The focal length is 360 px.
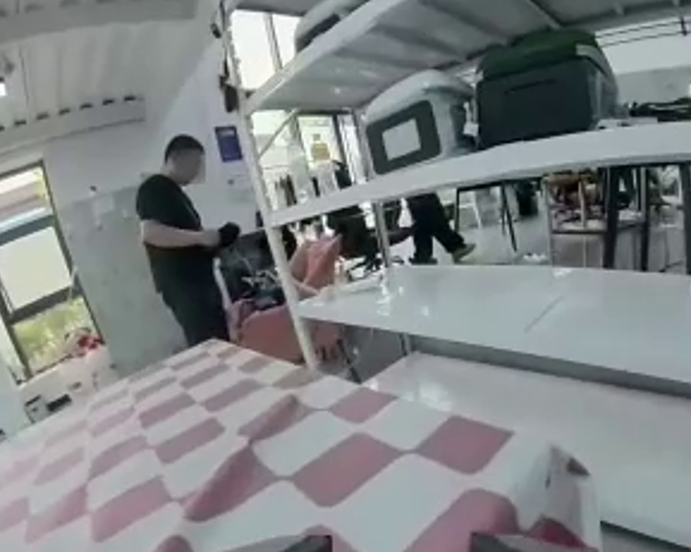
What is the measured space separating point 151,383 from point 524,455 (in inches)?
26.12

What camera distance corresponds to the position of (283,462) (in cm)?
30.8

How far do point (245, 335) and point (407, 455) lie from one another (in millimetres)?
1741

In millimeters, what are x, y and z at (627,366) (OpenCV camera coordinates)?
(541, 156, 551)

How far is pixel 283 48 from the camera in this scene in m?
5.27

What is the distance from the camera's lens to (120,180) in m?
3.96

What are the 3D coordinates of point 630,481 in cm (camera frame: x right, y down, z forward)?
(74.0, 51.4, 66.0)

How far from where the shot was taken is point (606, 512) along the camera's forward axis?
0.62m

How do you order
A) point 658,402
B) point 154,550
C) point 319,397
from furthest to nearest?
point 658,402 → point 319,397 → point 154,550

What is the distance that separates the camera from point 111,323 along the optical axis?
3.46 m

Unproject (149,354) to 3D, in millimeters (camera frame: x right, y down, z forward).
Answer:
(-2109, 766, 3639)

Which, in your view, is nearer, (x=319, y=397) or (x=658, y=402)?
(x=319, y=397)

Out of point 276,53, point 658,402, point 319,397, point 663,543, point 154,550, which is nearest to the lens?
point 154,550

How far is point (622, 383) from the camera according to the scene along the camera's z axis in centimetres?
105.5

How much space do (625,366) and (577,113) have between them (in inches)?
20.29

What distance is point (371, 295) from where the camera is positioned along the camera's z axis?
134.8 cm

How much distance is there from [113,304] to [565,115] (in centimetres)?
404.2

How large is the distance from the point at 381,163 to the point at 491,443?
0.89 meters

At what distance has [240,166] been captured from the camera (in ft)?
15.69

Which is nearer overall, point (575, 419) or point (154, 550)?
point (154, 550)

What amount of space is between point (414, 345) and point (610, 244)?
1082 millimetres

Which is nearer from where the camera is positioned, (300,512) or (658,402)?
(300,512)

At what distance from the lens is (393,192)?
91.3cm
